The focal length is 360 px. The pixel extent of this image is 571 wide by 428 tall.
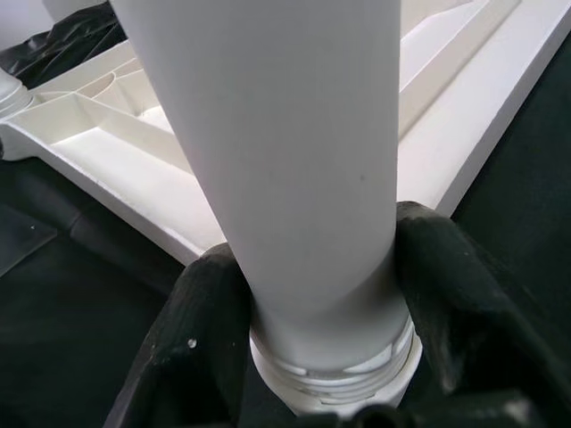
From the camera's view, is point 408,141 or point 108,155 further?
point 108,155

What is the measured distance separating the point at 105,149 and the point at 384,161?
25.2cm

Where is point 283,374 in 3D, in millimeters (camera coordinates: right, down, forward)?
(-1, 41, 90)

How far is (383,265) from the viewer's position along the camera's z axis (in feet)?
0.238

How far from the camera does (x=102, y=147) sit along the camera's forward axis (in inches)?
10.46

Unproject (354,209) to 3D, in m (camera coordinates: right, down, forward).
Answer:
(0.012, 0.000, 0.061)

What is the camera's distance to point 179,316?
63 mm

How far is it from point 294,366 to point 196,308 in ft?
0.115

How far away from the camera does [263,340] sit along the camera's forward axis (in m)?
0.088

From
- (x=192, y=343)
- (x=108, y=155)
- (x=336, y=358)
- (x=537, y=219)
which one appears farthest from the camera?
(x=108, y=155)

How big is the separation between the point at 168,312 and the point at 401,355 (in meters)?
0.057

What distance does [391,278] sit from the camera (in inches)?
3.03

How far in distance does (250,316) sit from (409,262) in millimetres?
37

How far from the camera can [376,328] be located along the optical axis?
79 millimetres

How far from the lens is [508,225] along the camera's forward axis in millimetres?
153

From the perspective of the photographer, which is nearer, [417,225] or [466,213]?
[417,225]

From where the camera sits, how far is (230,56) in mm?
50

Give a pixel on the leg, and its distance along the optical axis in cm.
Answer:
[285, 133], 5.4 cm
